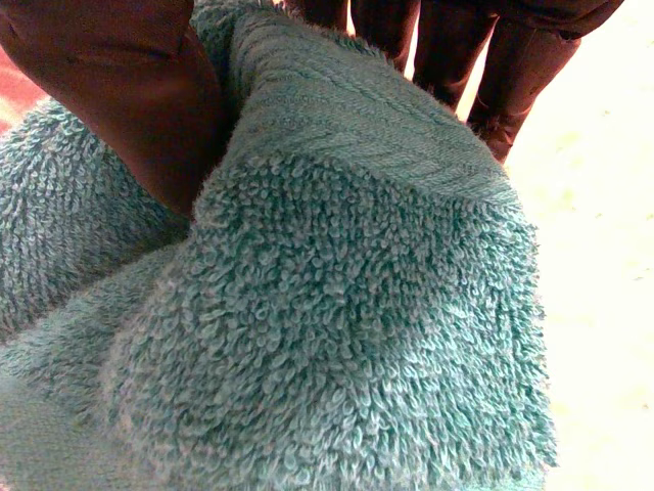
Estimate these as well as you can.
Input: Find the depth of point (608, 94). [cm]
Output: Depth: 55.1 centimetres.
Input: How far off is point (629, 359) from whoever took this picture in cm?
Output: It's 53.4 centimetres away.
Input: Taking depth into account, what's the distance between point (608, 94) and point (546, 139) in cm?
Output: Around 9.3 centimetres, point to point.
